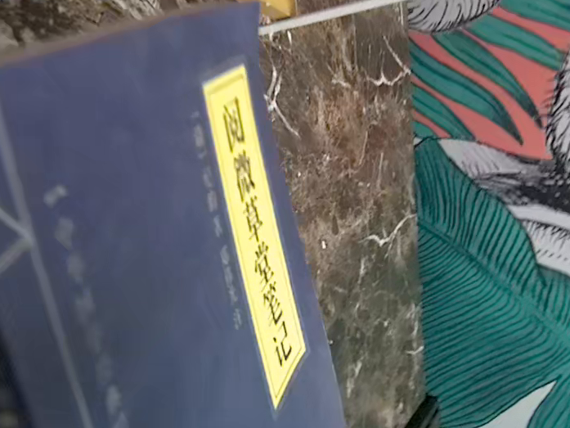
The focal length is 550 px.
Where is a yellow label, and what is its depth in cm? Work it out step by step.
Pixel: (226, 92)
Endpoints: (222, 75), (288, 382)
Size in the image = sqrt((288 - 222)^2 + (382 - 75)^2) = 314 px
Physical size ≈ 8.6 cm
Distance from the camera = focal length * physical size / size in the image = 550 * 8.6 / 314 = 15.1 cm
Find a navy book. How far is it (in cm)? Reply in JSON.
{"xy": [79, 173], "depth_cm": 8.7}
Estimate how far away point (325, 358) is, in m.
0.203
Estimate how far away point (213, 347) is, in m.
0.127
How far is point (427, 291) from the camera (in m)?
0.817
